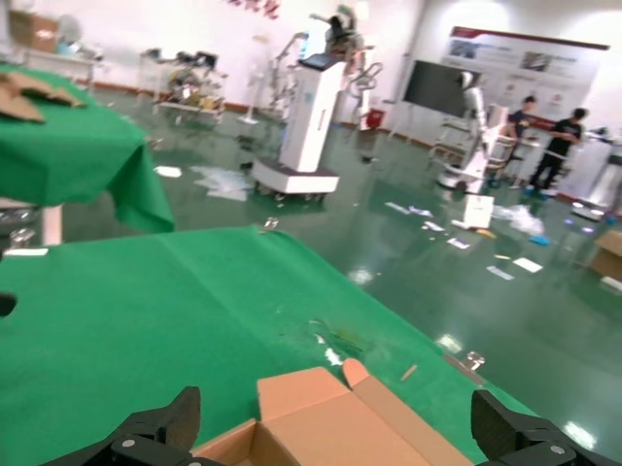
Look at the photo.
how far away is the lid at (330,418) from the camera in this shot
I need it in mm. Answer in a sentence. The camera is separated from the lid at (330,418) by 431 millimetres.
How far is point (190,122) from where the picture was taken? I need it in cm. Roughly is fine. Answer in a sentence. The z-distance from the camera to point (190,122) is 475 centimetres.
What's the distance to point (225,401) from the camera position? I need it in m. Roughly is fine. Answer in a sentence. The camera is separated from point (225,401) by 0.45 metres.
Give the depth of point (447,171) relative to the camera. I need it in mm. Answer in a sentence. The depth of point (447,171) is 5121 millimetres.
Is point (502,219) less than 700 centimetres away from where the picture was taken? yes
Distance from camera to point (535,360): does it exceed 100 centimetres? yes
